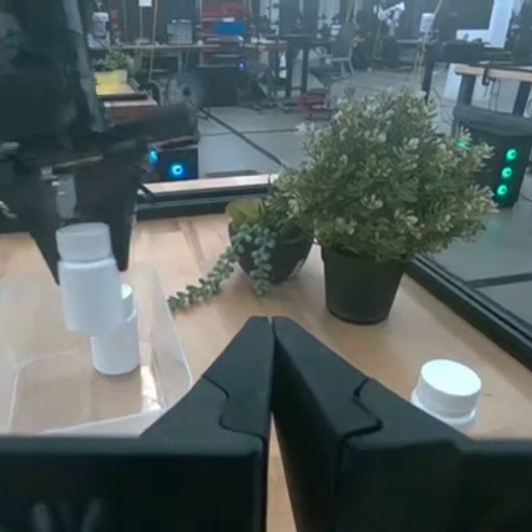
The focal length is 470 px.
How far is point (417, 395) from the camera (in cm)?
30.9
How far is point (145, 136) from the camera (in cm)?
29.4
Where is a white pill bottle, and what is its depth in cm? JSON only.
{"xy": [87, 278], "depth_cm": 31.5}
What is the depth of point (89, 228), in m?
0.312
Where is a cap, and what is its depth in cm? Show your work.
Pixel: (86, 241)
Edge pixels: (58, 245), (109, 240)
Span in the image = √((109 − 58)² + (245 − 240)²) = 51 px
Actual span ≈ 3.3 cm
Depth = focal length × actual span / span in the image = 470 × 3.3 / 51 = 30.4 cm
